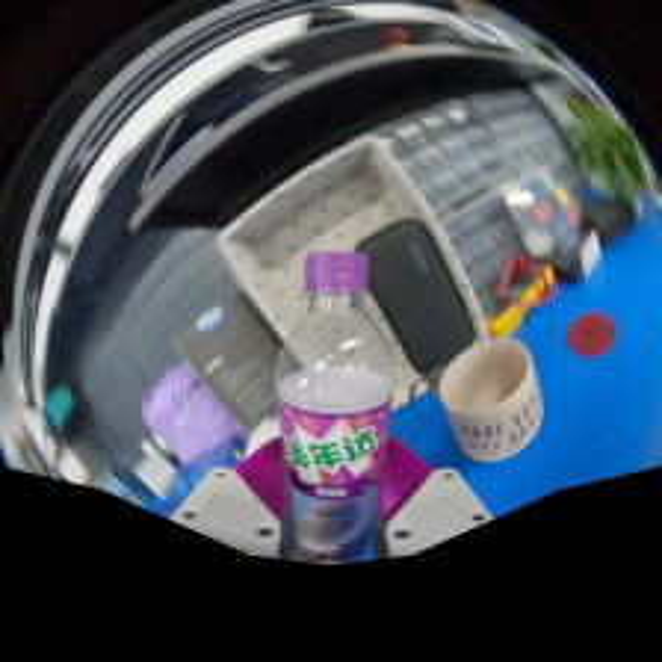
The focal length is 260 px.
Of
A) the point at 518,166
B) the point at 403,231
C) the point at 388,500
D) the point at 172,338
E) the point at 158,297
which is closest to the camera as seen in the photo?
the point at 388,500

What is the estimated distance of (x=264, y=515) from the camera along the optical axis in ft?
0.22

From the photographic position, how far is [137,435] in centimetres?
77.0

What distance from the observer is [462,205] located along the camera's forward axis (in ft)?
1.20

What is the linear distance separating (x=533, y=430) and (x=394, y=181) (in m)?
0.33

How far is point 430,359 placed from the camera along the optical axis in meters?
0.35

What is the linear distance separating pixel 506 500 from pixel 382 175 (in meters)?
0.41

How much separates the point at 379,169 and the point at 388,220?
8.2 cm

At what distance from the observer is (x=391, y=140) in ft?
1.08

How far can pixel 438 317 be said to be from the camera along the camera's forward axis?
1.077 ft

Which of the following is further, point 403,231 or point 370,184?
point 370,184

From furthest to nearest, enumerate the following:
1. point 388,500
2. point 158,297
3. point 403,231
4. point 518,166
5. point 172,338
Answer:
point 172,338 → point 158,297 → point 518,166 → point 403,231 → point 388,500

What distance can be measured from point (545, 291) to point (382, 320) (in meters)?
0.29

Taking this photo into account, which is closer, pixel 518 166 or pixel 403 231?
pixel 403 231

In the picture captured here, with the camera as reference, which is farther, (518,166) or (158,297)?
(158,297)

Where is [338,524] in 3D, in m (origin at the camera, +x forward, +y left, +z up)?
(0.109, -0.004, -0.104)

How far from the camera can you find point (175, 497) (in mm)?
285

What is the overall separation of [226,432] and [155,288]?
450 millimetres

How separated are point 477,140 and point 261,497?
56.3cm

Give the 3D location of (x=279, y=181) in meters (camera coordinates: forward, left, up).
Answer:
(0.501, 0.117, 0.330)

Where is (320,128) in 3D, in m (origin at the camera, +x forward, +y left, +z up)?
(0.359, 0.020, 0.363)

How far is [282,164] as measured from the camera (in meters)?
0.45

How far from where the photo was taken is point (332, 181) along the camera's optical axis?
0.33 meters
